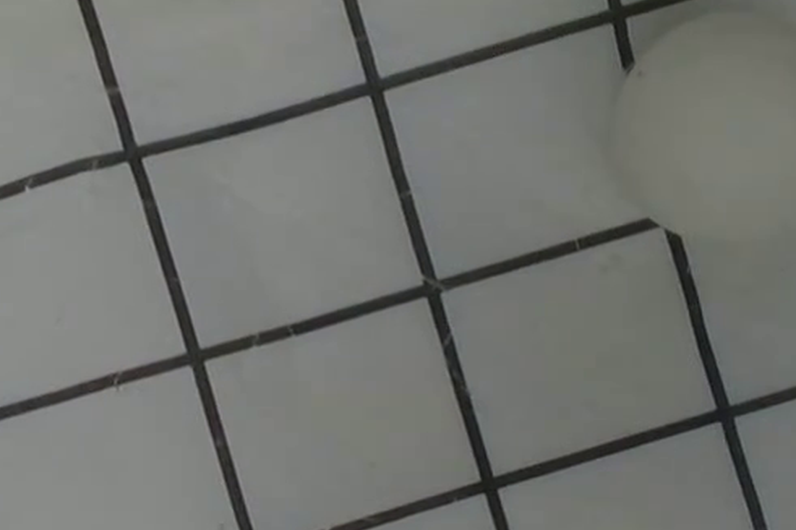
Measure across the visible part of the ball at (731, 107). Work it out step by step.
Physical size ≈ 3.9 cm
Endpoints: (731, 12), (731, 237)
Size in the image = 237 − 12 = 225 px
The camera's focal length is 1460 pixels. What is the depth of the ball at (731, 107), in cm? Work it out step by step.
Distance from the camera = focal length × physical size / size in the image = 1460 × 3.9 / 225 = 25.3 cm
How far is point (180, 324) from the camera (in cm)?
27.6
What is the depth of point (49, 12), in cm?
27.3
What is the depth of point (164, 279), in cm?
27.6
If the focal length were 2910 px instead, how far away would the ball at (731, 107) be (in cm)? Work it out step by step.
Distance from the camera = focal length × physical size / size in the image = 2910 × 3.9 / 225 = 50.4 cm
